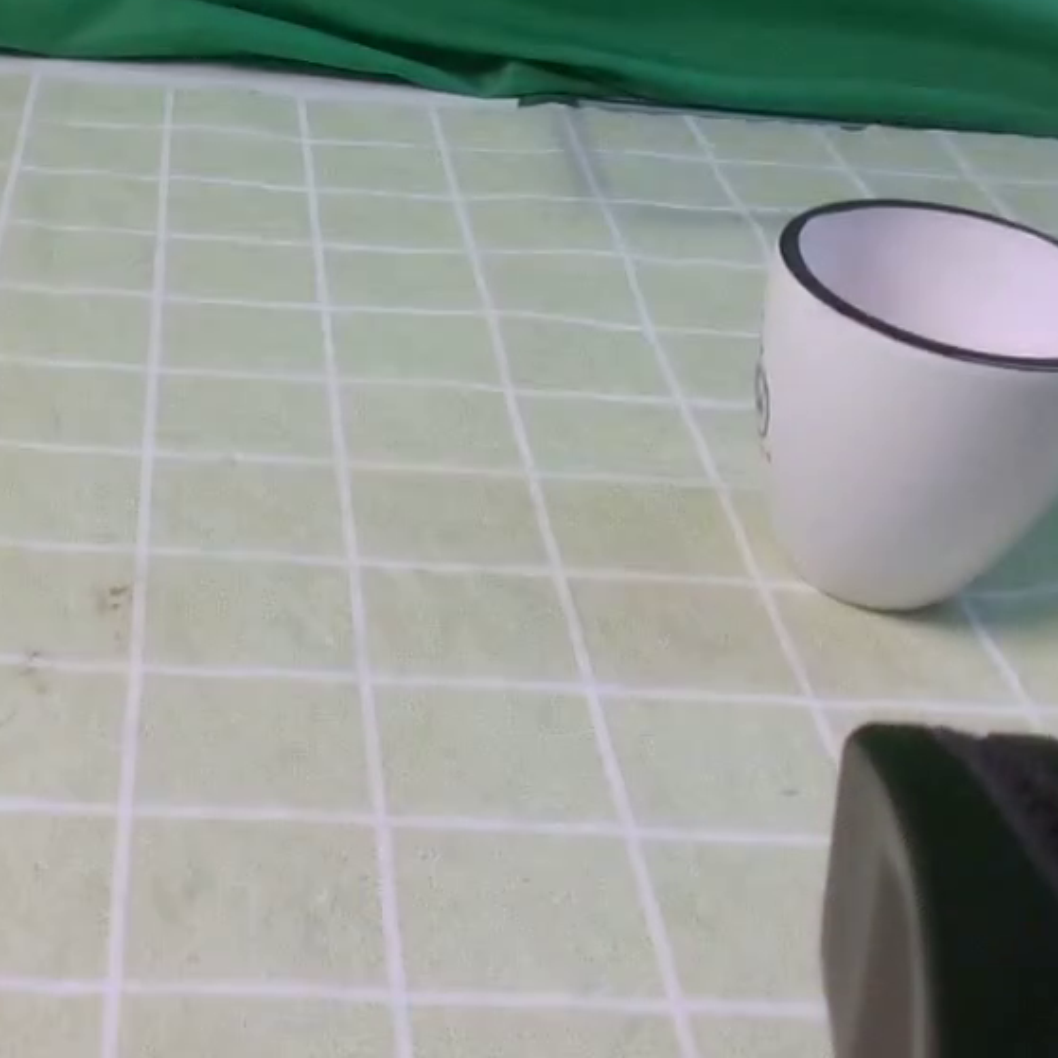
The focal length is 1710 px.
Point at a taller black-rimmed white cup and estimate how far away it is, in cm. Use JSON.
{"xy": [939, 449], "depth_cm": 34.6}
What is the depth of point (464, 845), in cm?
31.2
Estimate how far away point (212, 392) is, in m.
0.43
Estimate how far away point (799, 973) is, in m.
0.29
